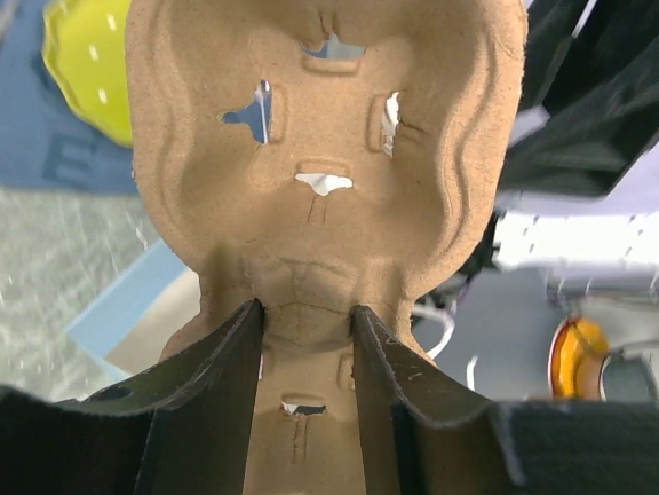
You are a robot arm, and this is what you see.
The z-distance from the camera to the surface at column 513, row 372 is thirty-two inches.
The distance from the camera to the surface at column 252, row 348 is five inches.
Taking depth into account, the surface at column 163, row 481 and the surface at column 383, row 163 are five inches apart.
